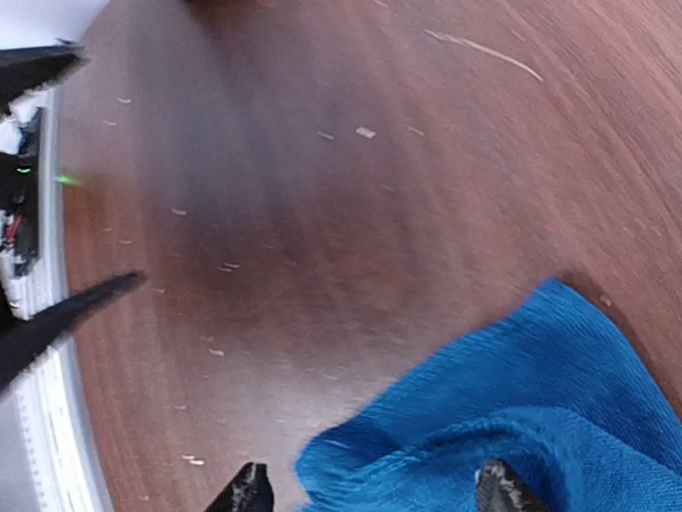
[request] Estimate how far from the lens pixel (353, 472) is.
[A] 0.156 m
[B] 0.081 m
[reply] [A]
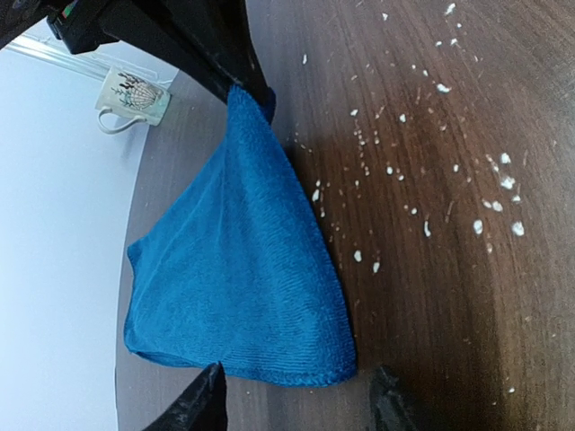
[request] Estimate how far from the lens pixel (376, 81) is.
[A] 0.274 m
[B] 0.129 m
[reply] [B]
